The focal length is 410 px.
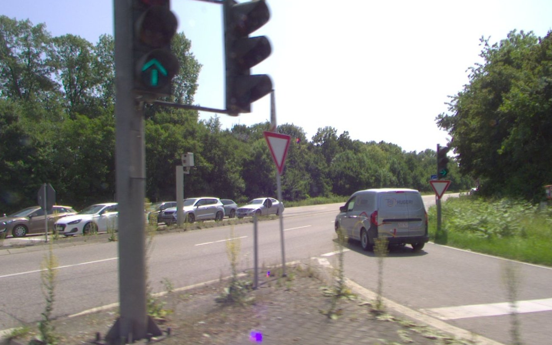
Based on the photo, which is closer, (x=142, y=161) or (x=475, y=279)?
(x=142, y=161)

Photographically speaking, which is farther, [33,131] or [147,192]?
[33,131]

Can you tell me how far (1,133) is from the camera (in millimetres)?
37789

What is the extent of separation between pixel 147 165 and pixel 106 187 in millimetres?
43649

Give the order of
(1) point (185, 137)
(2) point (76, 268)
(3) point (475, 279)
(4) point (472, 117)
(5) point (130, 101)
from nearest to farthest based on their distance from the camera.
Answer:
(5) point (130, 101)
(3) point (475, 279)
(2) point (76, 268)
(4) point (472, 117)
(1) point (185, 137)

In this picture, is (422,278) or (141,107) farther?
(422,278)

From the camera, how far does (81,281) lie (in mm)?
7712

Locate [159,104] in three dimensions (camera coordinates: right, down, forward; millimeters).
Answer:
(-1207, -667, 4285)

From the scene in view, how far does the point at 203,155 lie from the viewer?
4774 cm

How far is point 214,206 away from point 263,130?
18879 mm

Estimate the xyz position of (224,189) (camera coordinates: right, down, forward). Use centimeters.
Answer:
(-625, 206, 4930)

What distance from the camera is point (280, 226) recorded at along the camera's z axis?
2108 cm

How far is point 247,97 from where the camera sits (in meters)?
4.41

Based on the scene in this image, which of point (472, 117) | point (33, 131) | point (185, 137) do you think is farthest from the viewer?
point (185, 137)

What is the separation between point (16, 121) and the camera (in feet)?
129

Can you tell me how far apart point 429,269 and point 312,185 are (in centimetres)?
6466

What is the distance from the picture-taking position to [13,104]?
39537 millimetres

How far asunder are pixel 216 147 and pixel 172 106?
45555 mm

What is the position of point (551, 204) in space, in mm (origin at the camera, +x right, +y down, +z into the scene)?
(12236, 1379, 18016)

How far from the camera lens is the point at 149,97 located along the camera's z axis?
3930mm

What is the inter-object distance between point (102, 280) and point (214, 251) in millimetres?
4281

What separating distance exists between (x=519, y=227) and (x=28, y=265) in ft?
50.2

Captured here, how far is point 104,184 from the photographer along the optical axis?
3906cm
